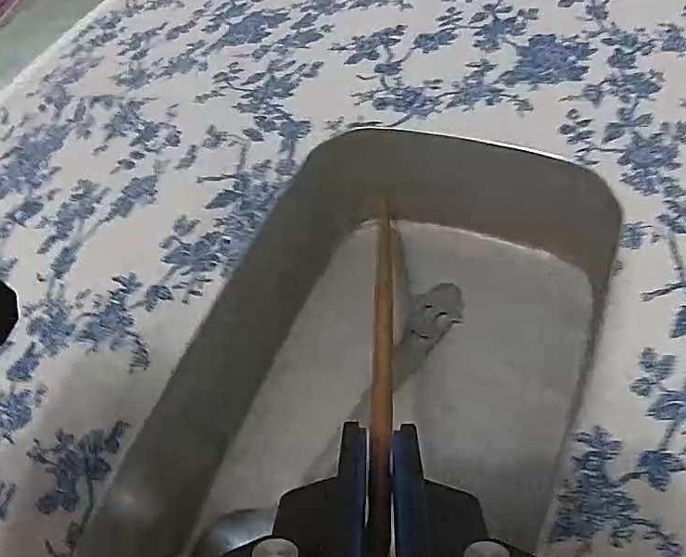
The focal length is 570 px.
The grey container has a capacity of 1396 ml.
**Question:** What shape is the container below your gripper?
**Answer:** Rectangular with rounded corners

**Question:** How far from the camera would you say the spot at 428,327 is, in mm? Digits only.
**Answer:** 224

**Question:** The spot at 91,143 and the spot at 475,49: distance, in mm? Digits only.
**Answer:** 268

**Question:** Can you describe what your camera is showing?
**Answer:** My gripper is holding a thin brown stick over a deep grey tray that sits on a white cloth with a blue floral pattern.

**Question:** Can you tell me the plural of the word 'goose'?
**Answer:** Geese

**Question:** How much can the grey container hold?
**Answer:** 1396 ml

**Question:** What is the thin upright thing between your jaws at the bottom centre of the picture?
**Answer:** A brown, wooden-looking stick

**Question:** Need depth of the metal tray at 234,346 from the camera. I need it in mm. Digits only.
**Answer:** 203

